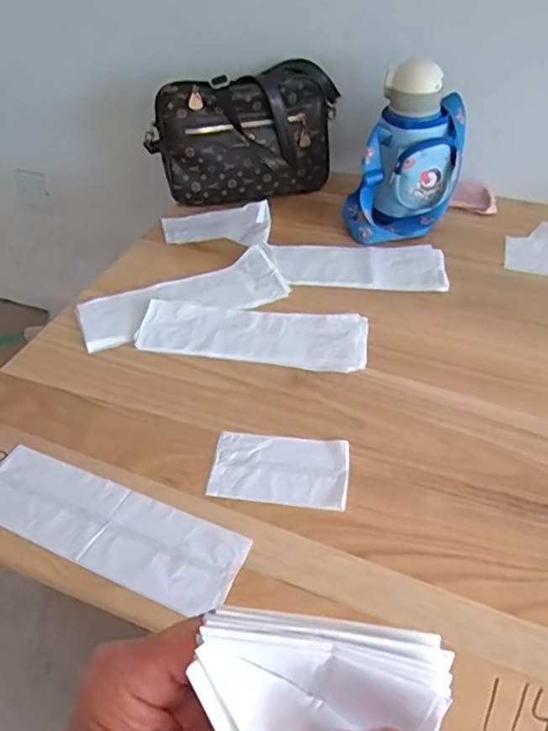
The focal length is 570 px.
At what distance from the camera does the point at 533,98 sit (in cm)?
100.8

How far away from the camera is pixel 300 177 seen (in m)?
0.860

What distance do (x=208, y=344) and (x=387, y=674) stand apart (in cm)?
49.9

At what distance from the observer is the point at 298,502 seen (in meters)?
0.500

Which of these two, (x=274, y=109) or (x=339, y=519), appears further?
(x=274, y=109)

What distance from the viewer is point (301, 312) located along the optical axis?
0.681 metres

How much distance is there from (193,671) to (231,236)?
2.288 feet

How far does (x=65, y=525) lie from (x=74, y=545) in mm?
21

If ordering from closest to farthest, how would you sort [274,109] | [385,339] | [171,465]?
[171,465] → [385,339] → [274,109]

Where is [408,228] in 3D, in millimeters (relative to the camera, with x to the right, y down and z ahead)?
(188, -193, 803)

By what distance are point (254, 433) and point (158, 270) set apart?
32.5 cm

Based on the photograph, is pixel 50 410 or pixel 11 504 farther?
pixel 50 410

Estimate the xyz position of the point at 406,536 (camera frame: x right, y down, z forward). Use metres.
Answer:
(0.111, 0.143, 0.479)

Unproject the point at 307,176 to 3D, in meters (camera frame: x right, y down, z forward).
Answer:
(0.050, -0.286, 0.863)

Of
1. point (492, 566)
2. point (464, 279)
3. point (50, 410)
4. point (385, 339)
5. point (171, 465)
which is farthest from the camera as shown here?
point (464, 279)

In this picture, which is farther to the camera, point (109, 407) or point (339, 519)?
point (109, 407)

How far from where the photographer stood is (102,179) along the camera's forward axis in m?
1.282

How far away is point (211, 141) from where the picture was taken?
809mm

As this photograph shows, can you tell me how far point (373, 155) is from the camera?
0.743 m

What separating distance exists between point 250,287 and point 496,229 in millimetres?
370

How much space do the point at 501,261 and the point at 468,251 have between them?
44mm

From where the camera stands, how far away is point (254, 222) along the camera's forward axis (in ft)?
2.641

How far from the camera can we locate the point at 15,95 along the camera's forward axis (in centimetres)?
118.3
